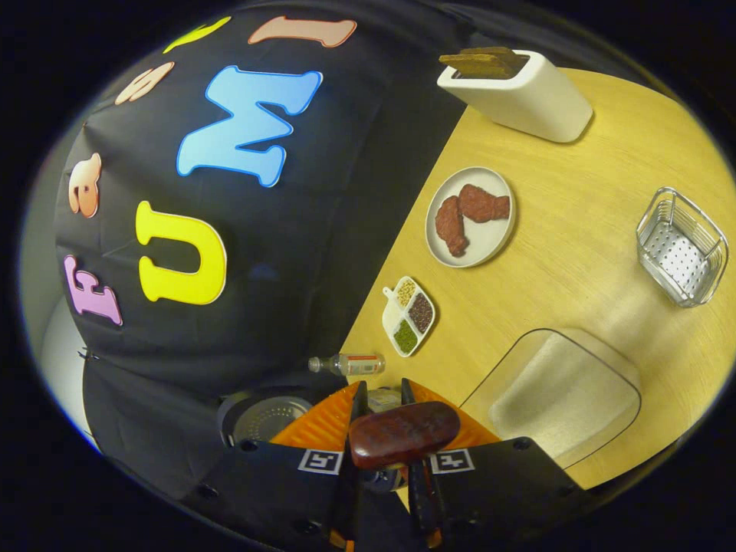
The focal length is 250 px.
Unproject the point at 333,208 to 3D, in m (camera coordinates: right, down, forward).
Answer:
(-0.090, -0.193, 0.602)

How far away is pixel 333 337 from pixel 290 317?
7.18 inches

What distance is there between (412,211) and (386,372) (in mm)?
468

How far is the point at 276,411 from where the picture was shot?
38.0cm

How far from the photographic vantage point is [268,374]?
2.612 feet

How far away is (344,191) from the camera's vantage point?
0.583 metres

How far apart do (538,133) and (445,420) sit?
0.401 meters

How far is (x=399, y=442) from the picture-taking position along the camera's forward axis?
0.062 m

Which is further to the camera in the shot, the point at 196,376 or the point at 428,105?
the point at 196,376

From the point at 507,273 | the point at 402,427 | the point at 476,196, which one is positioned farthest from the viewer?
the point at 476,196

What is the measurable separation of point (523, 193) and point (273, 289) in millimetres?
662

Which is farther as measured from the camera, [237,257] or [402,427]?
[237,257]

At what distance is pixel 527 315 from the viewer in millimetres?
292

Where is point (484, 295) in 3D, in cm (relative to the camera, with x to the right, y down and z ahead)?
(19.1, 3.6, 37.0)

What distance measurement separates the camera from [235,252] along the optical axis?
0.590m

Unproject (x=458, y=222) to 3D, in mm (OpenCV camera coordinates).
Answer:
(165, -112, 419)

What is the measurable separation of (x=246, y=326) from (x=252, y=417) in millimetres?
426

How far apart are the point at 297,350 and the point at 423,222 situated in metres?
0.641

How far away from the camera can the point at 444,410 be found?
0.244 ft

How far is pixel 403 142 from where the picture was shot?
0.538m

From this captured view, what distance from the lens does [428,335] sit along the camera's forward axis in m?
0.475

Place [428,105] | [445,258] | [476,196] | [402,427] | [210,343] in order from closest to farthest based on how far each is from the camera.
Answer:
[402,427]
[476,196]
[445,258]
[428,105]
[210,343]

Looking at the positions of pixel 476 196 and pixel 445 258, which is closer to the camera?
pixel 476 196
